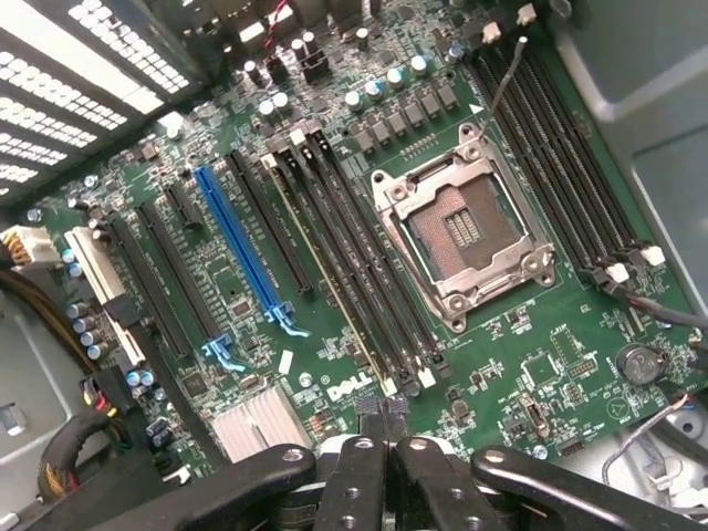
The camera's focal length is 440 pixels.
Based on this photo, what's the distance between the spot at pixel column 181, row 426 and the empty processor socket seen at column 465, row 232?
About 20.4 cm

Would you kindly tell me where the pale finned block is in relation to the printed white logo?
The pale finned block is next to the logo, to its lower left.

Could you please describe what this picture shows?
It shows a green Dell computer motherboard inside an open metal case, with an empty processor socket, various slots and cables, and a black gripper at the bottom edge.

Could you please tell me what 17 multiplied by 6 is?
It is 102.

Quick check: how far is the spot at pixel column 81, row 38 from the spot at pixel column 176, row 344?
About 15.8 cm

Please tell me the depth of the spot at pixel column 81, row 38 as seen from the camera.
About 17.5 cm

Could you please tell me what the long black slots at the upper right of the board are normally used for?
They are normally used for holding memory modules.

